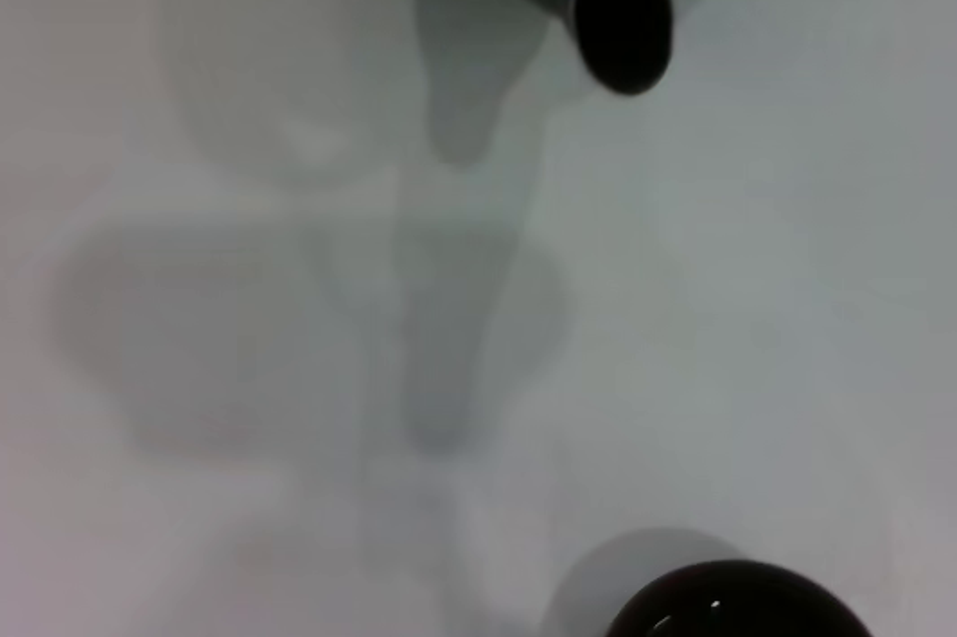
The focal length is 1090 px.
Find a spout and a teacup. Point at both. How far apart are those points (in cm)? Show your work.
Spout: at (622, 8), depth ≈ 14.1 cm
Teacup: at (737, 634), depth ≈ 19.3 cm
Difference across the image ≈ 10.2 cm
Depth difference = 19.3 − 14.1 = 5.2 cm
Total distance = √(difference across the image² + depth difference²) = √(10.2² + 5.2²) = 11.4 cm
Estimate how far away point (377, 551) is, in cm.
20.8
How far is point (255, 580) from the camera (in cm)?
20.9
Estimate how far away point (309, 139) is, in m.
0.22
